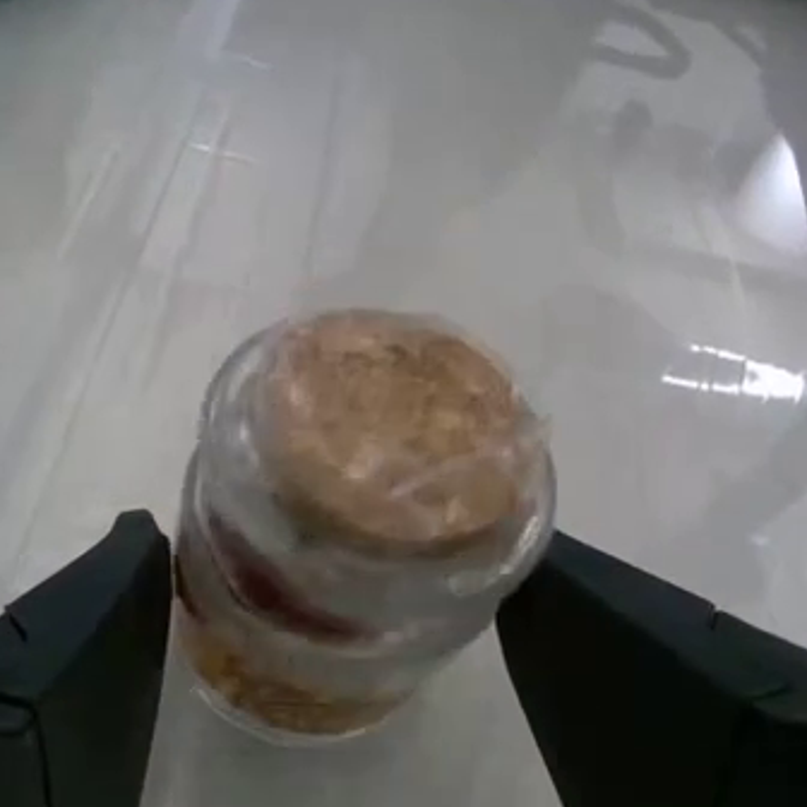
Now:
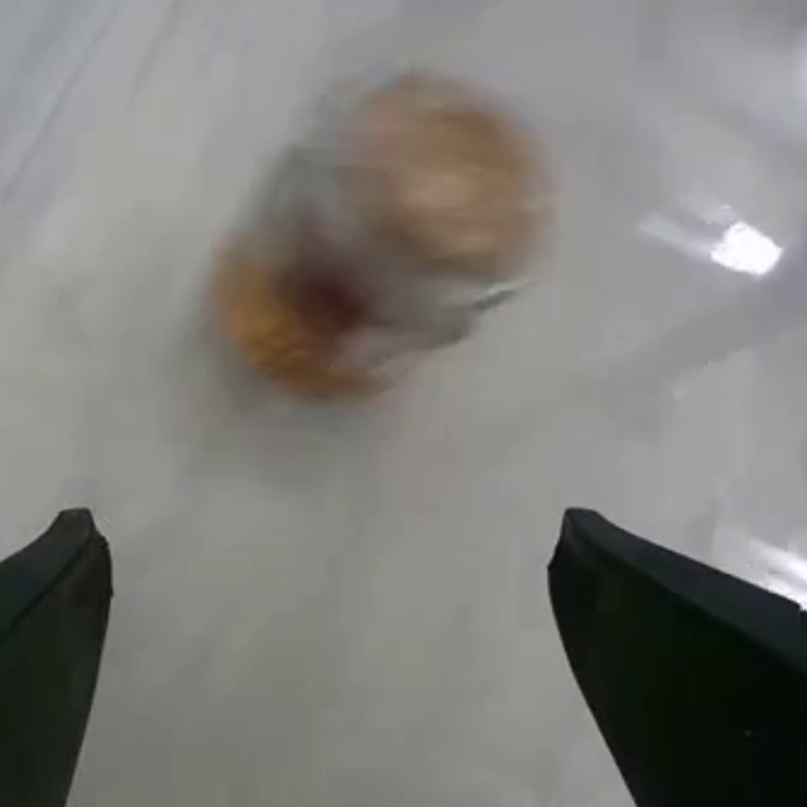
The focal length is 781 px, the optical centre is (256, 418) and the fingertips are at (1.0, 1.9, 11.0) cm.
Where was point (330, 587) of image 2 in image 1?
out of view
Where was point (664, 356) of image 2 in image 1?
[740, 505]
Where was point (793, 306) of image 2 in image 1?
out of view
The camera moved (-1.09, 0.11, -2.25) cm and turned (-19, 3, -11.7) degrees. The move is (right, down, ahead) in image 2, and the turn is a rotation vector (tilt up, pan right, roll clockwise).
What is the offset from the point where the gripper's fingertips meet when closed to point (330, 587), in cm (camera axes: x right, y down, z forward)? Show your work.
Match in image 1: out of view, so can't triangulate
Estimated depth ≈ 13.9 cm
Right of the camera = (x − centre x) × depth ÷ focal length = (330 − 256) × 13.9 ÷ 781 = 1.3 cm
Down from the camera = (y − centre y) × depth ÷ focal length = (587 − 418) × 13.9 ÷ 781 = 3.0 cm
From the fingertips = (right, down, depth) − fingertips = (1.3, 3.0, 13.9) − (1.0, 1.9, 11.0) = (0.3, 1.1, 2.9) cm
If I closed now, would that point be between the fingertips? no
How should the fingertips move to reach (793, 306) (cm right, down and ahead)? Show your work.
Match in image 1: out of view, so can't triangulate
Estimated depth ≈ 20.9 cm
Right of the camera ≈ 14.6 cm
Down from the camera ≈ -3.0 cm
From the fingertips = (right, down, depth) − fingertips = (14.6, -3.0, 20.9) − (1.0, 1.9, 11.0) = (13.6, -4.9, 9.9) cm
If I closed now, would that point be between the fingertips? no
